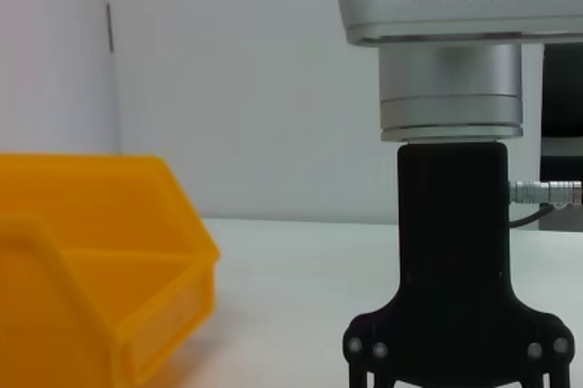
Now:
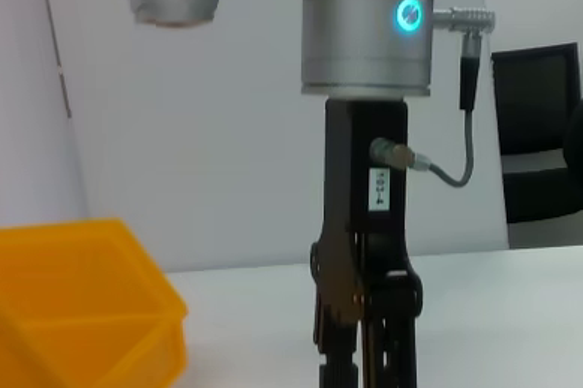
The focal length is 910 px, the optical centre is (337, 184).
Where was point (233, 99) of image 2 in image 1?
[277, 50]
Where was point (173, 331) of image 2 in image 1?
[204, 274]
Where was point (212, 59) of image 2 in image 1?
[261, 7]
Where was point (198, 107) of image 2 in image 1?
[242, 54]
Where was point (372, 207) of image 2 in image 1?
moved
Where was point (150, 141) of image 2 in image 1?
[190, 84]
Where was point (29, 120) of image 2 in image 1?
[73, 50]
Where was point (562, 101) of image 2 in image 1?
out of view
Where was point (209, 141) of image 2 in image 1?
[249, 90]
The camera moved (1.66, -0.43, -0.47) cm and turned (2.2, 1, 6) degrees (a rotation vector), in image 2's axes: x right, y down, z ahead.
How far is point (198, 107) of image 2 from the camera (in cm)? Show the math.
In image 1: (242, 54)
Lens distortion: small
With the camera's turn undone = (242, 54) rotated by (-2.2, -1, -6) degrees = (215, 101)
Disparity in x = 215 - 198 = 17 px
Pixels from centre = 215 - 337 = -122 px
Depth = (focal length * move right - pixels from centre * move ahead) / disparity = (910 * 1.66 - (-122) * (-0.47)) / 17 = (1510.6 - 57.34) / 17 = 1453.26 / 17 = 85.5 cm
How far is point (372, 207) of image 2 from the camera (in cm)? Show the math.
In image 1: it moved, so can't triangulate
Depth by eye ~ 37.9 cm
